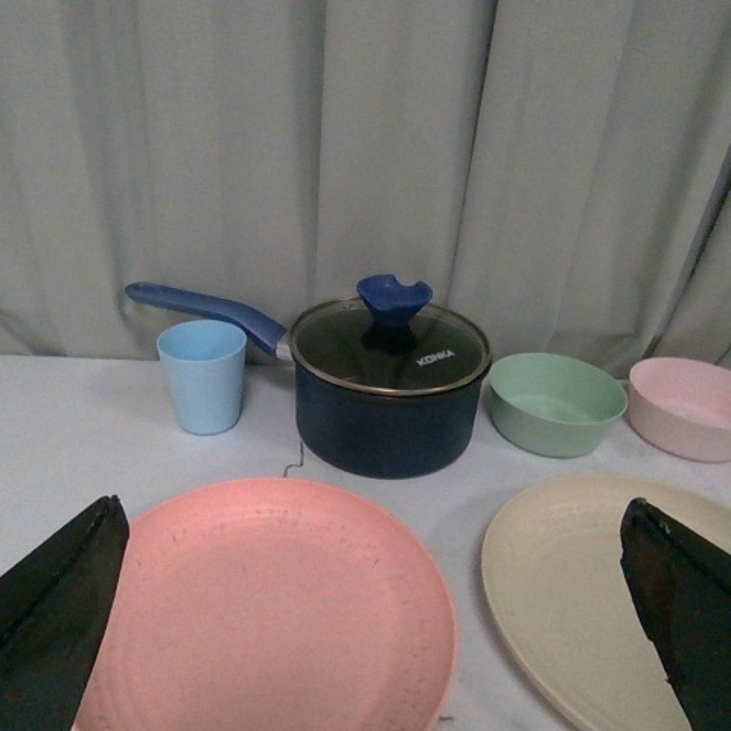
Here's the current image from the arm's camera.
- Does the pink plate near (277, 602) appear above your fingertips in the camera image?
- No.
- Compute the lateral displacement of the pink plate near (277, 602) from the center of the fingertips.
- Left: 2.7 cm.
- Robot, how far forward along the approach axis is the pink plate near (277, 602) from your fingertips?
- 19.0 cm.
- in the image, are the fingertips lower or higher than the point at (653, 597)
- Higher.
